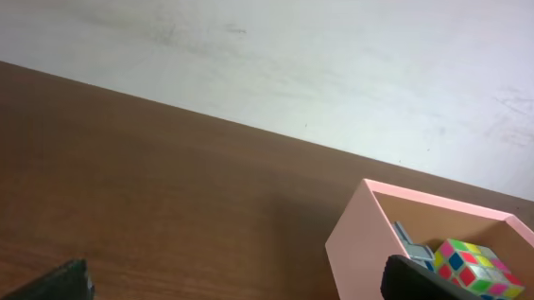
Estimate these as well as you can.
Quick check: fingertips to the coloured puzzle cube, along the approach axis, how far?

0.171m

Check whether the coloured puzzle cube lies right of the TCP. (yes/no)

yes

